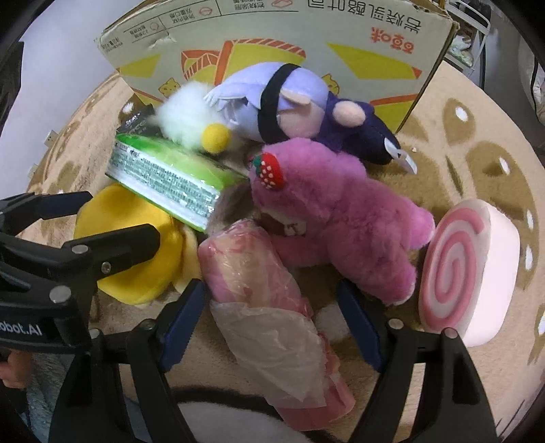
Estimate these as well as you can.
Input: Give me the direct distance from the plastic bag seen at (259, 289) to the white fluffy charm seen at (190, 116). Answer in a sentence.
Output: I'd say 9.4 cm.
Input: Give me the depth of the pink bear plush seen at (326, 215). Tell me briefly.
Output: 8.8 cm.
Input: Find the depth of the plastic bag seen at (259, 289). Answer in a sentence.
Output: I'd say 9.3 cm.
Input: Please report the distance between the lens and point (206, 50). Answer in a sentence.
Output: It's 9.3 cm away.
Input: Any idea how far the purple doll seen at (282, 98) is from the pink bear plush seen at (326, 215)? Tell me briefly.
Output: Close to 5.3 cm.
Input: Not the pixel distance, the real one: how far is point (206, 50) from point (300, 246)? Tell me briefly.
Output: Close to 13.3 cm.
